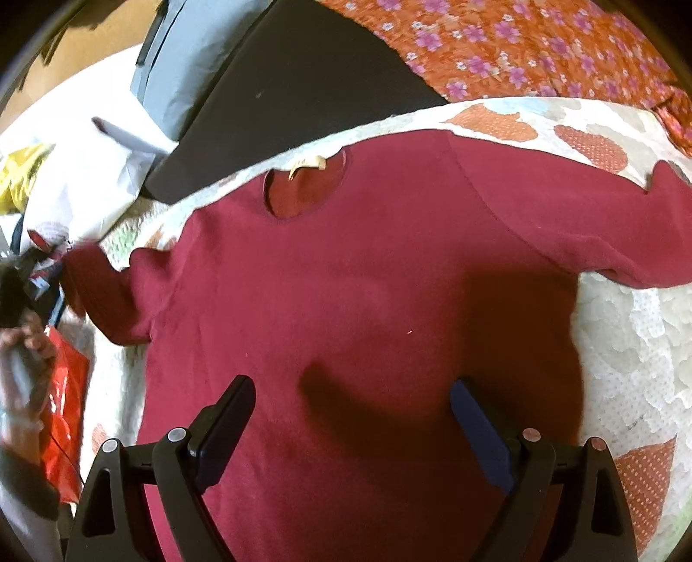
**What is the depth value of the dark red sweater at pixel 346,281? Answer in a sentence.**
Relative to the camera, the dark red sweater at pixel 346,281 sits at a depth of 17.5 centimetres.

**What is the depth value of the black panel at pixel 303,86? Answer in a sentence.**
Relative to the camera, the black panel at pixel 303,86 sits at a depth of 27.6 centimetres.

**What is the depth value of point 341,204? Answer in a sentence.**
Relative to the camera, point 341,204 sits at a depth of 21.5 centimetres.

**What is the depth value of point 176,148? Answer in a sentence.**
Relative to the camera, point 176,148 sits at a depth of 38.1 centimetres.

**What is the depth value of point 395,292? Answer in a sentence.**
Relative to the camera, point 395,292 sits at a depth of 15.6 centimetres.

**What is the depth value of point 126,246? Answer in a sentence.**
Relative to the camera, point 126,246 sits at a depth of 46.8 centimetres.

